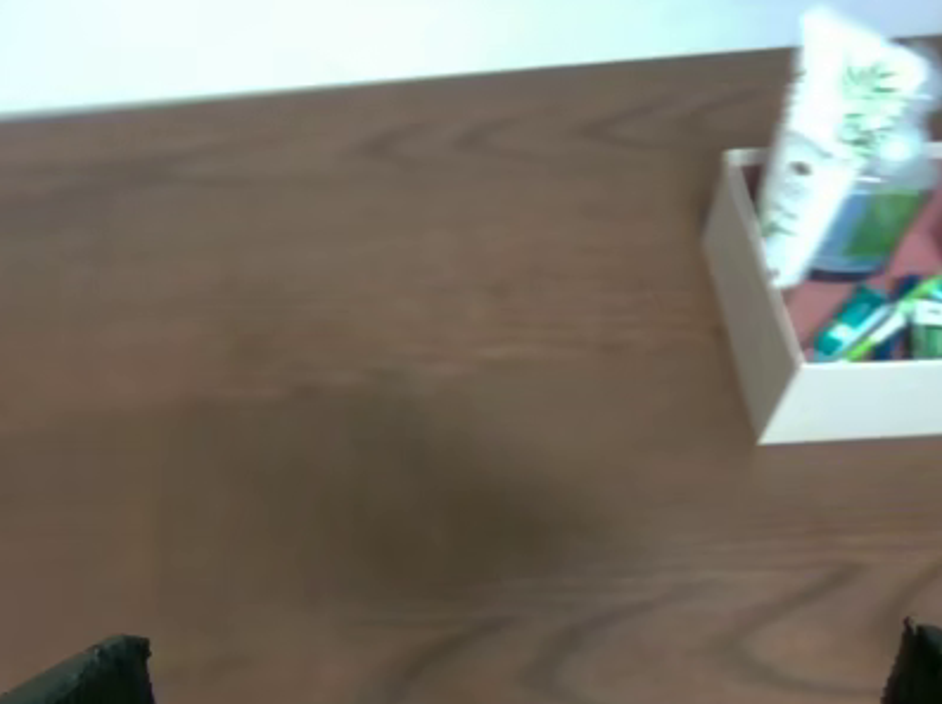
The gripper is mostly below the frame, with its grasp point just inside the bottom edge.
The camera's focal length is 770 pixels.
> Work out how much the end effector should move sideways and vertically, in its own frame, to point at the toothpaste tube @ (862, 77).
It's 19.6 cm right and 4.7 cm up.
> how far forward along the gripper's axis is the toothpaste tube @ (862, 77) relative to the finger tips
About 38.7 cm.
